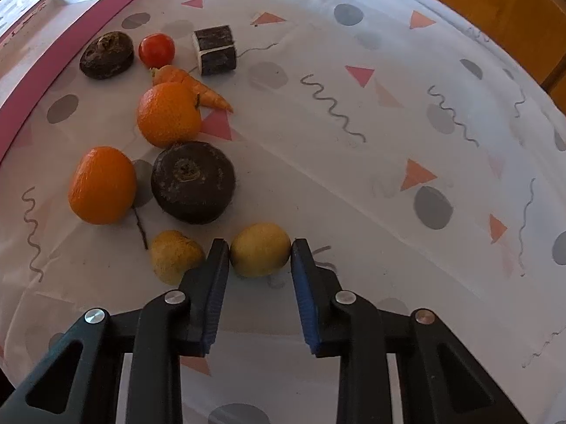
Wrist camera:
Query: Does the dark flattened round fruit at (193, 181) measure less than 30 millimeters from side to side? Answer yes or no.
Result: no
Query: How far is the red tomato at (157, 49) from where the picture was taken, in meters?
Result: about 0.173 meters
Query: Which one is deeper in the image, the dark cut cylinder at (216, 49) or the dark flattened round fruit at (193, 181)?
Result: the dark cut cylinder
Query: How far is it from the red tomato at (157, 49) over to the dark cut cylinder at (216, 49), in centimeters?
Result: about 4.9 centimeters
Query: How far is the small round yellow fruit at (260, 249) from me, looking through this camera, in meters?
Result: about 0.111 meters
